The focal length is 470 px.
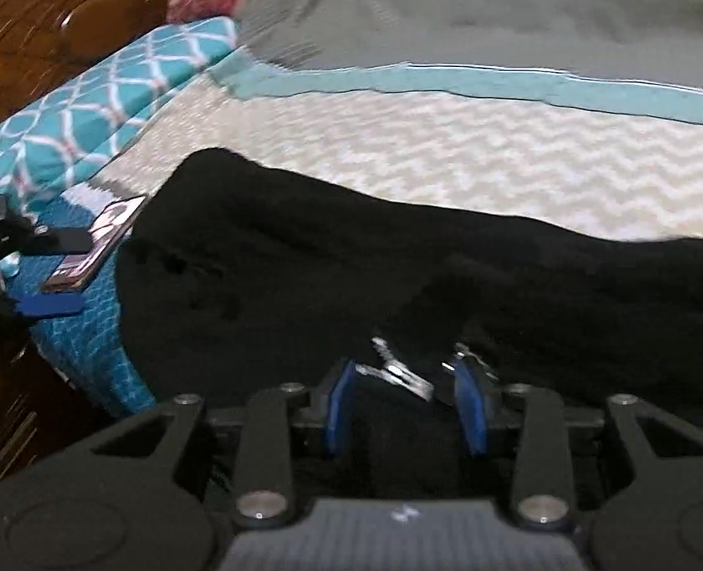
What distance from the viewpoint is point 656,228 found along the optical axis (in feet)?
0.954

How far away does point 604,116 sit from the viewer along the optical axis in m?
0.409

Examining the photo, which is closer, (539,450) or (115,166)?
(539,450)

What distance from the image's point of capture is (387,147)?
0.475 meters

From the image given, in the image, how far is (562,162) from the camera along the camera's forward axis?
1.242ft

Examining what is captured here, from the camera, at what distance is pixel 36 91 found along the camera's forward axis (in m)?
0.775

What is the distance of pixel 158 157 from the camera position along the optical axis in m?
0.659

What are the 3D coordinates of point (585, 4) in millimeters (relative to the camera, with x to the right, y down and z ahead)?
(306, -378, 505)

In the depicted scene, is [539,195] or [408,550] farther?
[539,195]

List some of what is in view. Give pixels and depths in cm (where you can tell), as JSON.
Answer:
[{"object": "teal pillow", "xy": [93, 114], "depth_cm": 66.5}, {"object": "carved wooden headboard", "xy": [29, 6], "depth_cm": 70.7}, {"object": "black pants", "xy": [604, 305]}]

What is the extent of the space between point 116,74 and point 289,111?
39.4cm

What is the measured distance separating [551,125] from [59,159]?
694mm

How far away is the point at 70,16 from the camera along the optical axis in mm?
779

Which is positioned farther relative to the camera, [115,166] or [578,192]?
[115,166]

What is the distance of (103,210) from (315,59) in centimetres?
42.8

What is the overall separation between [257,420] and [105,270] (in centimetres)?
44.8

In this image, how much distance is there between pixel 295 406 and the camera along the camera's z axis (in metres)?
0.098

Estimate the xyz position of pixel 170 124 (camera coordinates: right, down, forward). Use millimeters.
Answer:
(-308, -261, 727)
